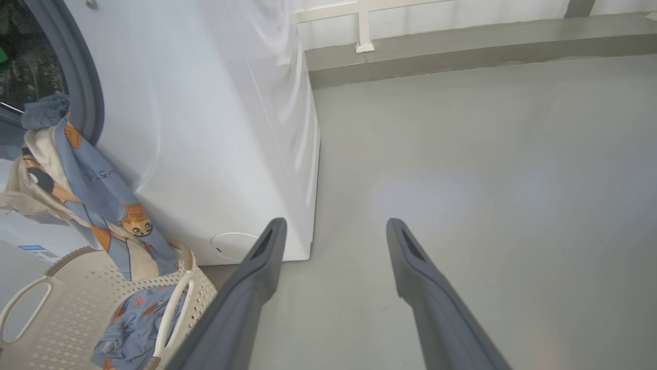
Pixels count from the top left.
Operator: What's the distance from my viewpoint to pixel (258, 127) (cm)?
Robot: About 27.1 centimeters
Operator: What's the distance from my viewpoint to pixel (73, 217) (cm)?
Robot: About 30.3 centimeters
Operator: What's the distance from my viewpoint to pixel (539, 14) (cm)?
Robot: About 95.5 centimeters
Operator: What's the distance from my viewpoint to pixel (329, 272) (cm)?
Robot: About 45.6 centimeters
Operator: What's the distance from my viewpoint to pixel (329, 80) (cm)?
Robot: About 93.6 centimeters
Operator: What's the distance from my viewpoint to pixel (261, 100) (cm)?
Robot: About 28.0 centimeters
